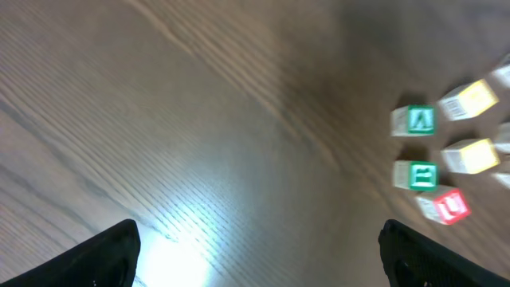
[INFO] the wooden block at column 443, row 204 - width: 4 cm
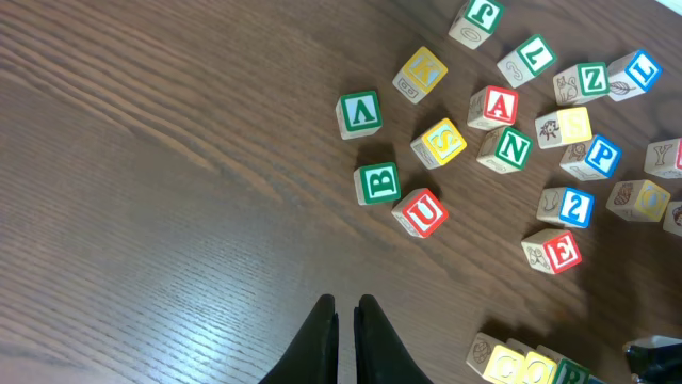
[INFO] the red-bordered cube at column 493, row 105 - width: 4 cm
